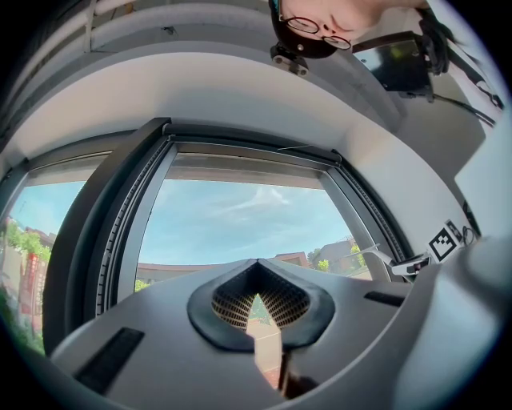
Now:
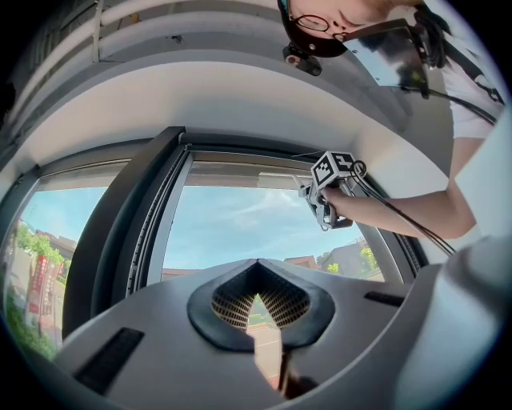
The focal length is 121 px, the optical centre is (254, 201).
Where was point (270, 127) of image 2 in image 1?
[257, 120]
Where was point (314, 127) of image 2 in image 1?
[304, 121]
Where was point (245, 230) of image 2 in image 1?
[228, 225]
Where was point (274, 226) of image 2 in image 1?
[259, 221]
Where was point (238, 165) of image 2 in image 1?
[224, 158]
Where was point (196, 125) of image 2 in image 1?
[182, 116]
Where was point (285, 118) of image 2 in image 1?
[273, 111]
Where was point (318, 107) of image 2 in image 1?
[309, 101]
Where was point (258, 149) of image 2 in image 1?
[243, 141]
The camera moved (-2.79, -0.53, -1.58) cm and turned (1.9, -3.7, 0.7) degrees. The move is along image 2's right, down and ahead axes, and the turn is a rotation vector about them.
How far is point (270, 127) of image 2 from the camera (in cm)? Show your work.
Same point in image 1: (257, 120)
Lens distortion: too large to triangulate
Depth ≈ 46.8 cm
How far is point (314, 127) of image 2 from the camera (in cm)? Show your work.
Same point in image 1: (304, 121)
Lens distortion: too large to triangulate
Depth ≈ 48.0 cm
